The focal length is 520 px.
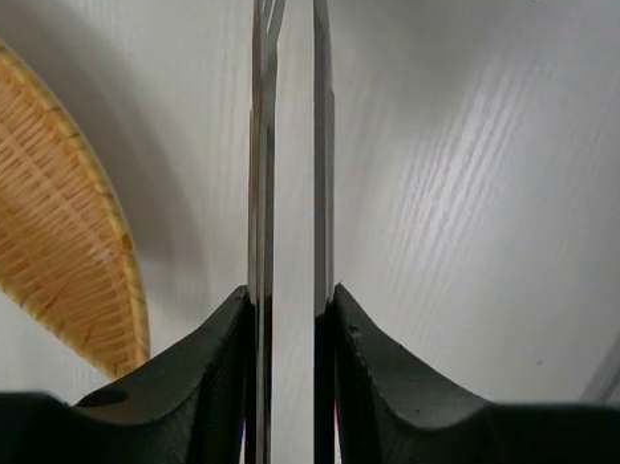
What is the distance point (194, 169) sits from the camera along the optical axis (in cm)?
24.1

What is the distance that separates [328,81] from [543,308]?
140mm

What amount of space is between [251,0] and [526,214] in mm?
141

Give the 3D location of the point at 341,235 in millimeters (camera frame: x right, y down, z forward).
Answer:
(15, 1, 241)

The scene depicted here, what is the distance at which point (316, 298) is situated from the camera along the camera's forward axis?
0.244 m

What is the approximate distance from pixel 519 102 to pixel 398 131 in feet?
0.153

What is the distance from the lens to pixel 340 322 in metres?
0.116

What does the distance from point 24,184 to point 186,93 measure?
103 mm

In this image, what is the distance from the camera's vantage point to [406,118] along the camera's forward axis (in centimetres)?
20.9

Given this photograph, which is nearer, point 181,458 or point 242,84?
point 181,458

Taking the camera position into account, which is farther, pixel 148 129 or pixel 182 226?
pixel 182 226

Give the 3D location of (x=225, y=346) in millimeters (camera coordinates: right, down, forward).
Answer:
(-16, 22, 99)

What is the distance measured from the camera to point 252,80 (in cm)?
21.1

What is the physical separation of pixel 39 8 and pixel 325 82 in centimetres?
12.9

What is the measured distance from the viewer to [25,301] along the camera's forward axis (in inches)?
10.22

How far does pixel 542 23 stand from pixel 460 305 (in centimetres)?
12.6

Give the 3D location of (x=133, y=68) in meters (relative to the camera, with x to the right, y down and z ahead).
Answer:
(-0.077, -0.071, 0.223)

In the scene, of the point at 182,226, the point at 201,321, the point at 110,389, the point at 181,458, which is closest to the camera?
the point at 181,458

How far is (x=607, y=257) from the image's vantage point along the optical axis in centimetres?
21.9

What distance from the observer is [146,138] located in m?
0.238

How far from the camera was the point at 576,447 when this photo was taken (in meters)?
0.033

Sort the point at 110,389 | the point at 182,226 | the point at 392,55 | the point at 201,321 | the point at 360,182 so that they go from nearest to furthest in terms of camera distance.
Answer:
the point at 110,389
the point at 392,55
the point at 360,182
the point at 182,226
the point at 201,321

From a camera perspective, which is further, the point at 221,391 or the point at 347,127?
the point at 347,127
